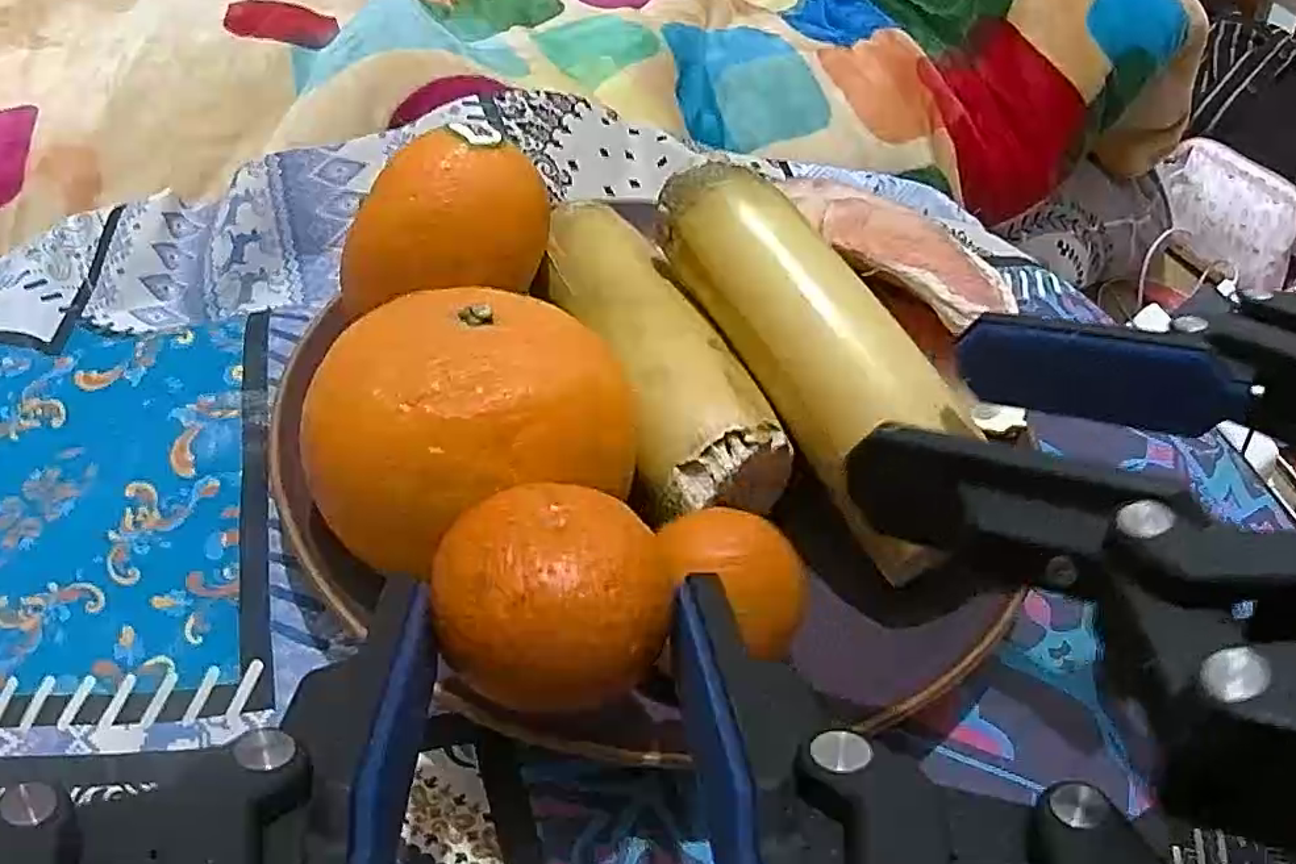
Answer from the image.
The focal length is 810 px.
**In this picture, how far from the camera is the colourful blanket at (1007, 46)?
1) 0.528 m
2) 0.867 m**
1) 0.528 m

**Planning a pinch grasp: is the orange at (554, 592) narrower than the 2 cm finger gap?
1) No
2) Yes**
1) No

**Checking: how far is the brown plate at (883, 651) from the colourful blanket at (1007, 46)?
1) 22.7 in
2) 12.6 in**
1) 22.7 in

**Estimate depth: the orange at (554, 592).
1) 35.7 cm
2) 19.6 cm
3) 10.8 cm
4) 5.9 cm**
3) 10.8 cm

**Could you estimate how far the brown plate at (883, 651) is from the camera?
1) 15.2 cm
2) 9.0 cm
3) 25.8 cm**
1) 15.2 cm

